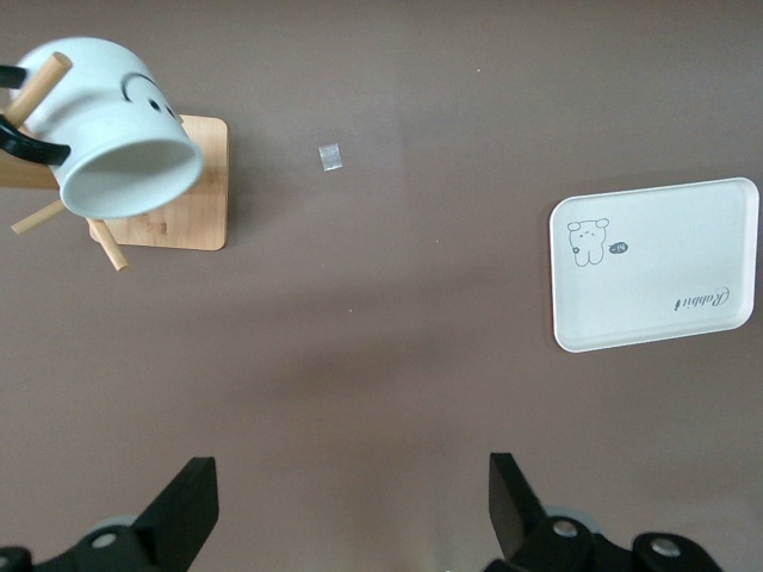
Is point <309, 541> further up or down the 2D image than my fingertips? In the 2D image, point <309, 541> appears further down.
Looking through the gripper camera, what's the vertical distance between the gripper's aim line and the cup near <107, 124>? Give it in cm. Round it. In the end effector frame, the vertical misalignment between the approach axis and the cup near <107, 124> is 15 cm up.
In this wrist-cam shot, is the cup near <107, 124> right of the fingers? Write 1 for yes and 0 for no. 0
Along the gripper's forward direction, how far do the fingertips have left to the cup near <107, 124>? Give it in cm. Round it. The approach-axis offset between the TCP and the cup near <107, 124> is 11 cm.
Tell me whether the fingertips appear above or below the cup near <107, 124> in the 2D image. In the 2D image, the fingertips are below the cup near <107, 124>.
